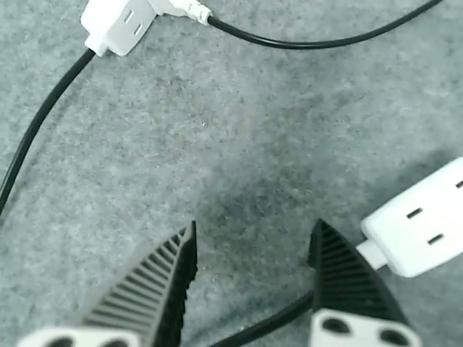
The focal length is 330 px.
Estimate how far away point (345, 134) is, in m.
0.16
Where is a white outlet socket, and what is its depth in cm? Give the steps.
Location: (419, 228)
Edges: (403, 192), (445, 261)
Size in pixels = sqrt((445 - 403)^2 + (261 - 192)^2) = 81 px
True size ≈ 3.1 cm
Depth = focal length * true size / size in pixels = 330 * 3.1 / 81 = 12.6 cm
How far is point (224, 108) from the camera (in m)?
0.17
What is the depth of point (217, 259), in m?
0.16
